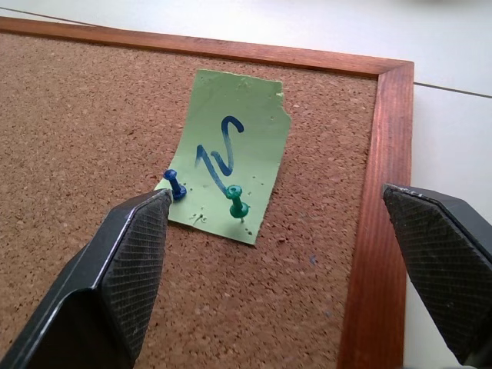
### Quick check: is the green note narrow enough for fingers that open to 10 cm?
Yes.

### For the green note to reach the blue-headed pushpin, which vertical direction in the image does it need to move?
Down.

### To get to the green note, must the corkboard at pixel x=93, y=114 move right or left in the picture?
Right.

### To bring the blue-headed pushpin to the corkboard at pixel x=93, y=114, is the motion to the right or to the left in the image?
Left.

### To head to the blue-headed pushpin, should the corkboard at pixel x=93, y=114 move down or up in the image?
Down.

